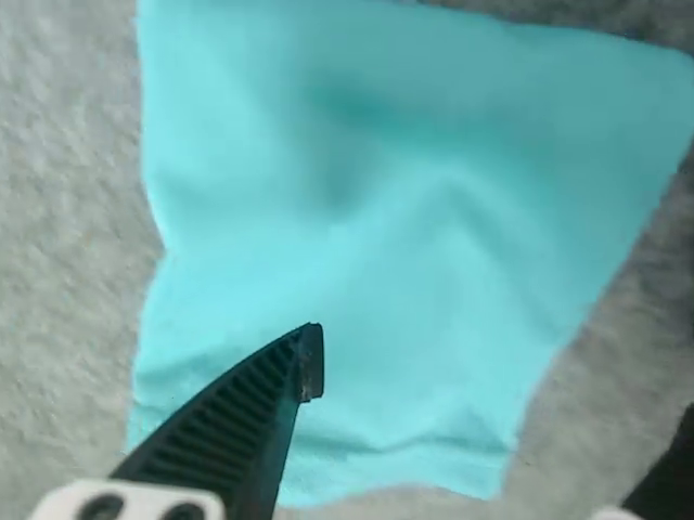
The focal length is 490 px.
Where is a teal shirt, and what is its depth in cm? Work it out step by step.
Position in the image: (380, 216)
Edges: (164, 249), (623, 261)
Apparent size = √((623 − 164)² + (261 − 249)²) = 459 px
True size ≈ 16.6 cm
Depth = focal length × true size ÷ apparent size = 490 × 16.6 ÷ 459 = 17.7 cm
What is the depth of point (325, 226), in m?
0.17
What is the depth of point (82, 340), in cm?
20.3
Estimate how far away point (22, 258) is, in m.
0.19
